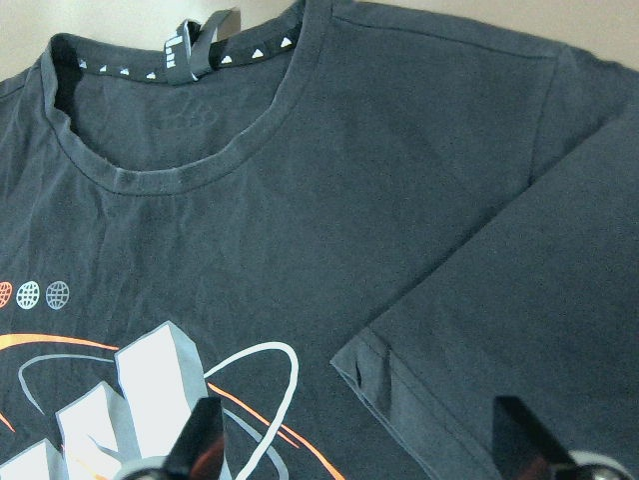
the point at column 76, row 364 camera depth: 269mm
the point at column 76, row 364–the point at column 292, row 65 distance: 214mm
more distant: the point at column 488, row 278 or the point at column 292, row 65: the point at column 292, row 65
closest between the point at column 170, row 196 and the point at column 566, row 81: the point at column 566, row 81
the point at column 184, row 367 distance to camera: 248mm
